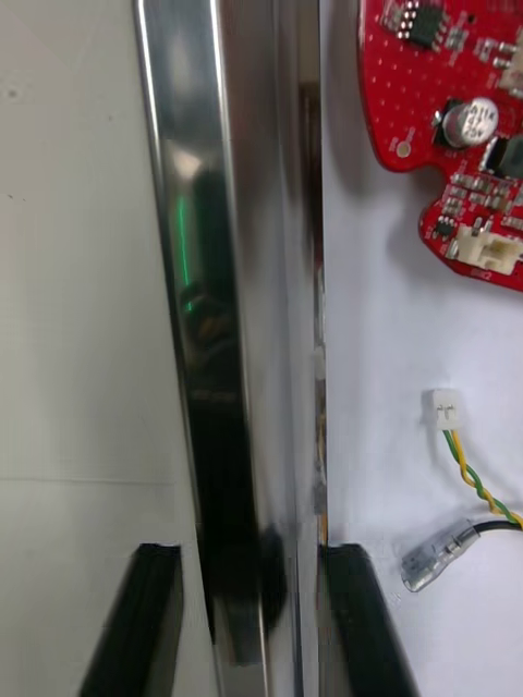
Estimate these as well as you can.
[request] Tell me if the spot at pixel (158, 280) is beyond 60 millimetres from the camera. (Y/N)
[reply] Y
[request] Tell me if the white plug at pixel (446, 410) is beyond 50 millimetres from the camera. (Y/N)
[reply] Y
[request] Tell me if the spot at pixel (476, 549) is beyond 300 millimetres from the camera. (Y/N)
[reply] N
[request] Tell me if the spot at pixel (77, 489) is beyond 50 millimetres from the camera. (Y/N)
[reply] Y
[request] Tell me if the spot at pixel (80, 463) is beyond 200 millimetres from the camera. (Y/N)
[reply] N
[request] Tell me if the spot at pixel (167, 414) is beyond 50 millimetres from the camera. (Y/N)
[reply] Y
